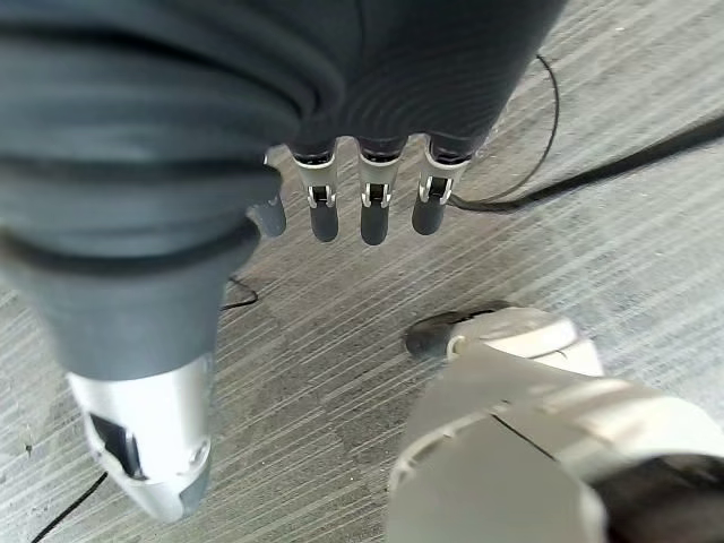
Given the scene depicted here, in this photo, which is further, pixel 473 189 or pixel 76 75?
pixel 473 189

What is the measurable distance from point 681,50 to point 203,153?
80.1cm

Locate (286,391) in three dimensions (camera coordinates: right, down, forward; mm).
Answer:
(-107, 188, 653)

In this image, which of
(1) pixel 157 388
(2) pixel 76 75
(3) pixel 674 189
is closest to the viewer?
(2) pixel 76 75

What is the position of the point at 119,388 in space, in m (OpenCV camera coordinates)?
(-0.034, 0.015, 0.054)

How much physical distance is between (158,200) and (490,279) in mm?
604

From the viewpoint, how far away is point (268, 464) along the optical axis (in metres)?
0.67

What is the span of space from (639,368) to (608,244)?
0.20 meters

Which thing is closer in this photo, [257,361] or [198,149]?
[198,149]

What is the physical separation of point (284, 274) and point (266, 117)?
1.967 feet

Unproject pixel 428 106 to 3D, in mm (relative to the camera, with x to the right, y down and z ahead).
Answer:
(20, -43, 83)

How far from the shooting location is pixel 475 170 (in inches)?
23.00

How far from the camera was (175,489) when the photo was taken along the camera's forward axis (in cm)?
7.1

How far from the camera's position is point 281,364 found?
2.140 feet

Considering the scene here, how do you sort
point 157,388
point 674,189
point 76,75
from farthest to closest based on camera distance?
1. point 674,189
2. point 157,388
3. point 76,75

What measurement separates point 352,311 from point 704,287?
543mm

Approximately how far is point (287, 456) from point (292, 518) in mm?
117

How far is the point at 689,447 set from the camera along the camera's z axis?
16.7 centimetres

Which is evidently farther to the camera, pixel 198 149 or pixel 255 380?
pixel 255 380

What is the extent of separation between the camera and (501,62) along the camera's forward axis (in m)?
0.07

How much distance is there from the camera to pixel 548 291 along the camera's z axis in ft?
1.88

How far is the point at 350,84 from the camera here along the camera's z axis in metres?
0.07

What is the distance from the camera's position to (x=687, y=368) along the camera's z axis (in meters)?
0.55
